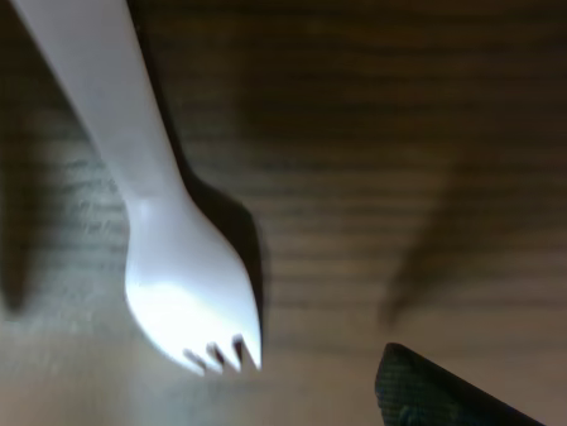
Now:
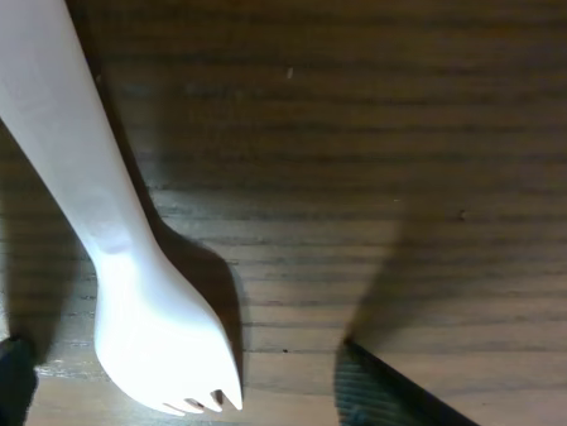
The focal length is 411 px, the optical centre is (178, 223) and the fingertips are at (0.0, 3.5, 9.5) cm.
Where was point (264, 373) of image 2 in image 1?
[286, 330]
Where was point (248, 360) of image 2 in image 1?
[268, 317]
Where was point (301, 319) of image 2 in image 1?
[329, 274]
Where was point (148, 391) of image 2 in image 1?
[173, 337]
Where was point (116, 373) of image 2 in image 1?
[144, 317]
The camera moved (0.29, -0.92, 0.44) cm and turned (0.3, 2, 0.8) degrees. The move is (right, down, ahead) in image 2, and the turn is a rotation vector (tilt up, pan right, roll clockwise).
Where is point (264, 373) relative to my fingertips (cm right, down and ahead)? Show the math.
Match in image 1: (286, 330)
Lens distortion: small
Corrected for the turn = (286, 330) rotated by (-0.3, -2, -0.8) degrees = (272, 330)
Disparity in y = 330 - 373 = -43 px
Pixels from centre = 330 - 223 = 107 px
Depth = (focal length * move down - pixels from centre * move ahead) / disparity = (411 * (-0.92) - 107 * 0.44) / (-43) = (-378.12 - 47.08) / (-43) = -425.2 / (-43) = 9.9 cm
Right of the camera = (x - centre x) * depth / focal length = (264 - 178) * 9.9 / 411 = 2.1 cm
Down from the camera = (y - centre y) * depth / focal length = (373 - 223) * 9.9 / 411 = 3.6 cm
Offset = (right, down, depth) - fingertips = (2.1, 3.6, 9.9) - (0.0, 3.5, 9.5) = (2.1, 0.1, 0.4) cm
If I closed now, would that point be between the fingertips? maybe
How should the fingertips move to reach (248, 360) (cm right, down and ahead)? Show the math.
Match in image 1: (268, 317)
Lens distortion: small
Corrected for the turn = (268, 317) rotated by (-0.3, -2, -0.8) degrees = (254, 317)
Disparity in y = 317 - 360 = -43 px
Pixels from centre = 317 - 223 = 94 px
Depth = (focal length * move down - pixels from centre * move ahead) / disparity = (411 * (-0.92) - 94 * 0.44) / (-43) = (-378.12 - 41.36) / (-43) = -419.48 / (-43) = 9.8 cm
Right of the camera = (x - centre x) * depth / focal length = (248 - 178) * 9.8 / 411 = 1.7 cm
Down from the camera = (y - centre y) * depth / focal length = (360 - 223) * 9.8 / 411 = 3.3 cm
Offset = (right, down, depth) - fingertips = (1.7, 3.3, 9.8) - (0.0, 3.5, 9.5) = (1.7, -0.2, 0.3) cm
If I closed now, would that point be between the fingertips? yes
